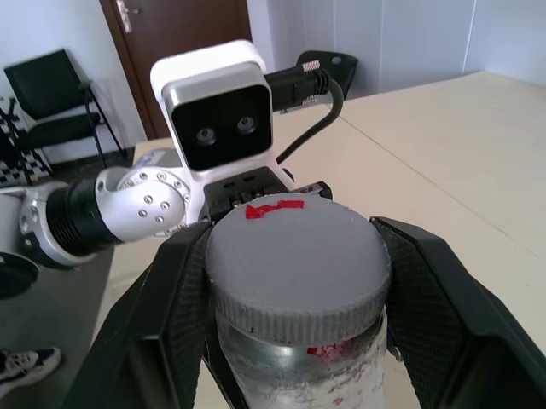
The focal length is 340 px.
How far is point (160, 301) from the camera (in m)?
0.06
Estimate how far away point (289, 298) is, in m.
0.07
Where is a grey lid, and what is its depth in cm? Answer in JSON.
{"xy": [300, 276], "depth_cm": 7.6}
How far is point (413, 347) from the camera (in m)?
0.08
